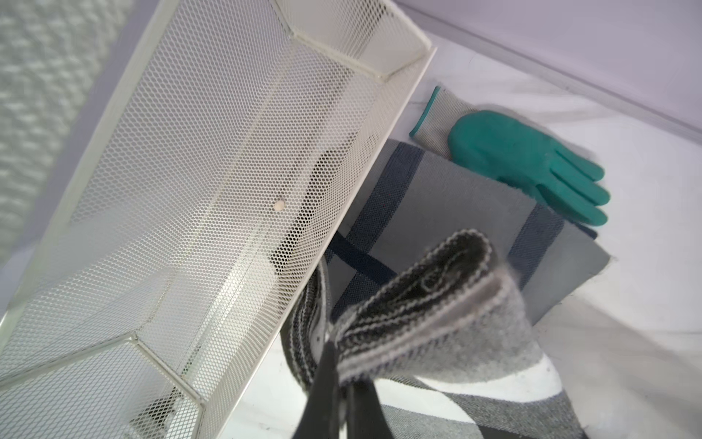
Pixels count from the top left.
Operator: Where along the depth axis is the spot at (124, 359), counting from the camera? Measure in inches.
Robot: Estimated at 8.8 in.
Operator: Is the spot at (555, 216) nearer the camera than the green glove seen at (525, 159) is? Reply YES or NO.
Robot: YES
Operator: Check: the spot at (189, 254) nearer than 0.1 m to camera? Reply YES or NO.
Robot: NO
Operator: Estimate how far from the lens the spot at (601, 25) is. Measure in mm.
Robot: Maybe 251 mm.
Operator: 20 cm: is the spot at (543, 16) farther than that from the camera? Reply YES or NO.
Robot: YES
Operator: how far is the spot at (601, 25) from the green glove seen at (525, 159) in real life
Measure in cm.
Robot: Roughly 13.9 cm in a straight line.
